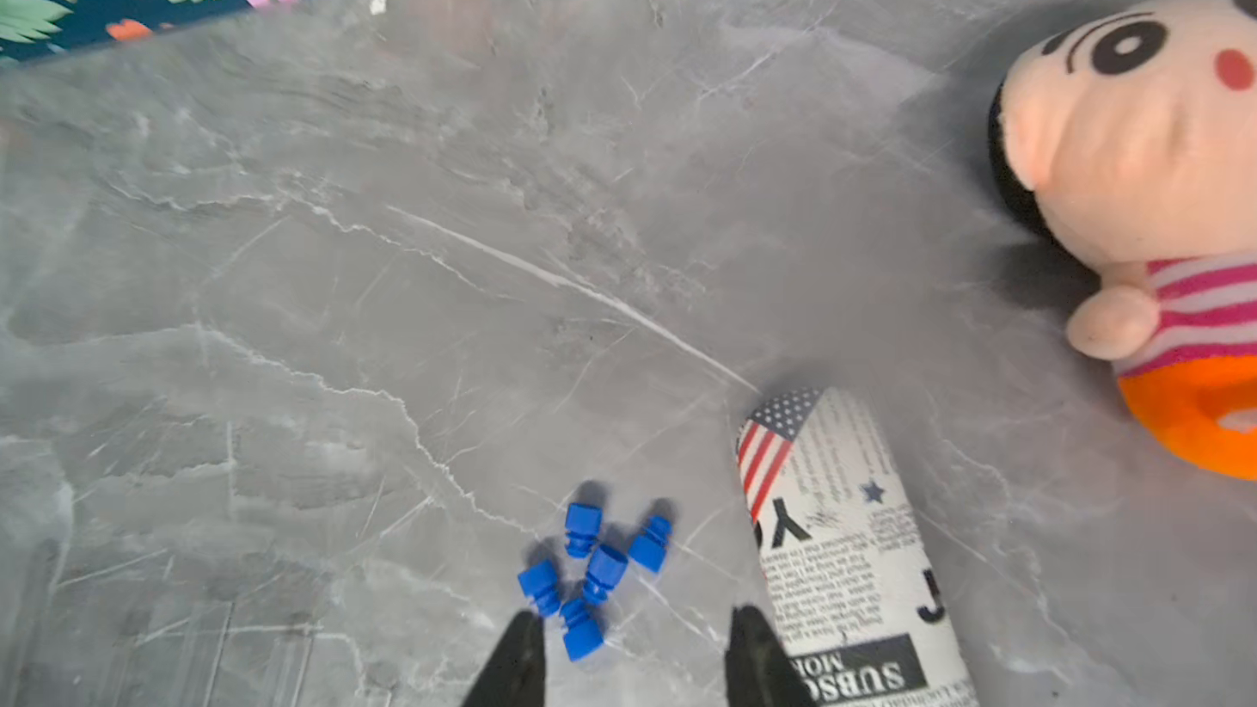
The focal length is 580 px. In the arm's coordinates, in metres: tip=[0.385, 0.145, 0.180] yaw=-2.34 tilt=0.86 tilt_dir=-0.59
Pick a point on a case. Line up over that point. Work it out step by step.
Case: at (839, 612)
Where the gripper would land: (698, 591)
Gap right in the image ≈ 0.052 m
Gap up in the image ≈ -0.004 m
Image right, in the arm's axes = (cos(yaw), sin(yaw)) = (cos(-2.34), sin(-2.34)) = (-0.696, -0.718)
Image up, in the arm's axes = (-sin(yaw), cos(yaw)) = (0.718, -0.696)
Move = gap right · image right + gap up · image up = 0.052 · (-0.696, -0.718) + (-0.004) · (0.718, -0.696) = (-0.039, -0.035) m
Target = tip + move = (0.385, 0.145) + (-0.039, -0.035) = (0.346, 0.110) m
Length of the move = √((-0.039)² + (-0.035)²) = 0.052 m
Lined up before the move (within 0.02 m)? 0.052 ≥ 0.02, so no
